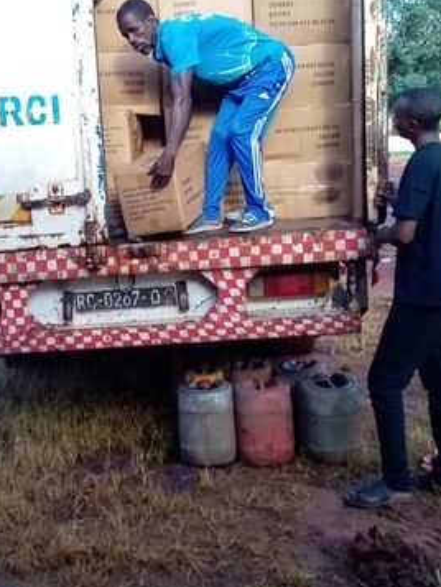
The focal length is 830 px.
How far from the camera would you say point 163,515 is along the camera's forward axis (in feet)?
11.2

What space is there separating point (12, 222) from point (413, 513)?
6.57 ft

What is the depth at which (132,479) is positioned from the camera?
380 centimetres

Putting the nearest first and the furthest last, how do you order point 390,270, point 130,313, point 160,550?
point 160,550, point 130,313, point 390,270

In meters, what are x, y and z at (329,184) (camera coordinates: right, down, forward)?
(0.50, -0.50, 3.84)

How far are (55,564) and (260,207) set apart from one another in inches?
67.1

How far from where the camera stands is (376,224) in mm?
3545

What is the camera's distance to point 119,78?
12.7ft

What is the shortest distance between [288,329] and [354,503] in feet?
2.51

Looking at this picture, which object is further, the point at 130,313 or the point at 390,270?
the point at 390,270

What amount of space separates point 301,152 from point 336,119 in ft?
0.70

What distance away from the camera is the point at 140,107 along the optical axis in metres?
3.91

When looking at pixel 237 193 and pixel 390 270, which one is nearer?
pixel 237 193

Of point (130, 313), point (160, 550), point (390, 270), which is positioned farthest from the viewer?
point (390, 270)

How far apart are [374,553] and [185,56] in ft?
6.96

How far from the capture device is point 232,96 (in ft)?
12.1

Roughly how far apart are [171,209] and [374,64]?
1.02 meters

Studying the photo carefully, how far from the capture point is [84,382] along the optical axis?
16.0 ft

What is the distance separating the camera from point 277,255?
3.49 metres

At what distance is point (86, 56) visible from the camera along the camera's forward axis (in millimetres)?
3319

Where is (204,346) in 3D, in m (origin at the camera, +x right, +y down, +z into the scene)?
(-0.08, 0.27, 4.33)

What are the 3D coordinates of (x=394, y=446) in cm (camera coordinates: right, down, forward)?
(69, 61, 340)
